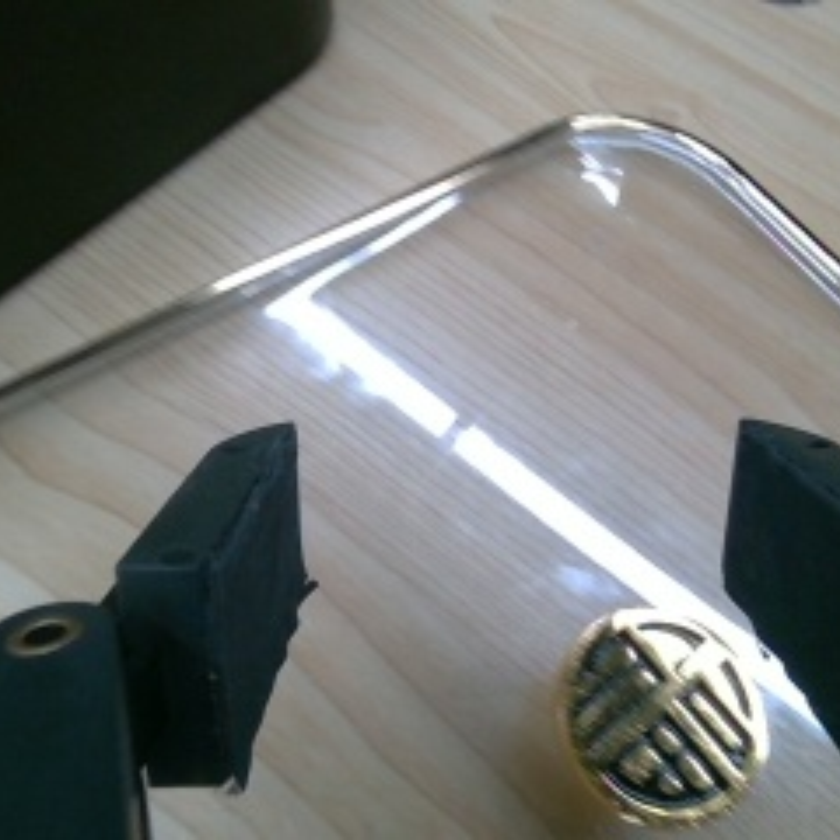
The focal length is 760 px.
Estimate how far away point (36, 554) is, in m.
0.147
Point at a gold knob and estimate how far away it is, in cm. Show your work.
Location: (663, 715)
Endpoints: (565, 717), (764, 717)
Size in pixels = 764 - 565 = 199 px
Physical size: about 3.2 cm
Depth = focal length * physical size / size in pixels = 760 * 3.2 / 199 = 12.2 cm
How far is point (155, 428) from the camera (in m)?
0.162
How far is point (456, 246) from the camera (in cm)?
19.4
